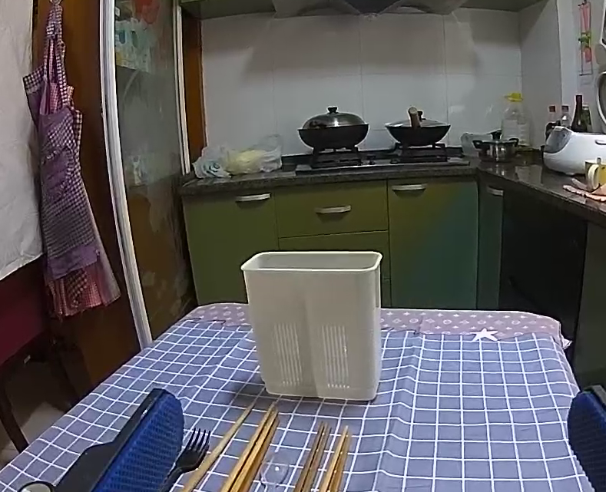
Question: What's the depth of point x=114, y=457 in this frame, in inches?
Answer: Around 3.3 in

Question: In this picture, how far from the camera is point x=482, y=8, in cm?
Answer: Around 219.8 cm

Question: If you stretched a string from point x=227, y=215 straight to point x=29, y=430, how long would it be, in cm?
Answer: Around 126.5 cm

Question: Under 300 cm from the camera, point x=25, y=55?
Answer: Yes

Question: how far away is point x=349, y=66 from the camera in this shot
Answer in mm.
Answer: Around 2340 mm

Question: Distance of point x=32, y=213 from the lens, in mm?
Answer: Around 1374 mm

